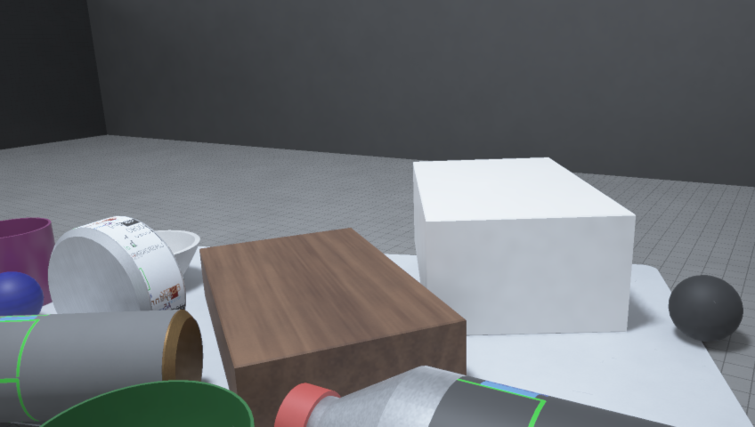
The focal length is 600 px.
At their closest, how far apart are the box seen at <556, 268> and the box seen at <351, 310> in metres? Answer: 0.005
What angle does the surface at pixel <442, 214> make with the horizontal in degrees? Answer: 0
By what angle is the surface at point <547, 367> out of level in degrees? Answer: 0
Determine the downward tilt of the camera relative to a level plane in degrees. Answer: 15
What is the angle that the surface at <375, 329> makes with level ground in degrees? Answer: 0
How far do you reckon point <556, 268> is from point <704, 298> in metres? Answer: 0.084
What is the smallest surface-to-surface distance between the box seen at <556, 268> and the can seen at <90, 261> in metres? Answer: 0.146
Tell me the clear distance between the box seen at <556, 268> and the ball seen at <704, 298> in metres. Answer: 0.023
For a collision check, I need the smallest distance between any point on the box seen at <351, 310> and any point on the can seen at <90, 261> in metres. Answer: 0.015
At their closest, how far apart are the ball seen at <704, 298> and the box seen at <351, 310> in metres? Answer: 0.137
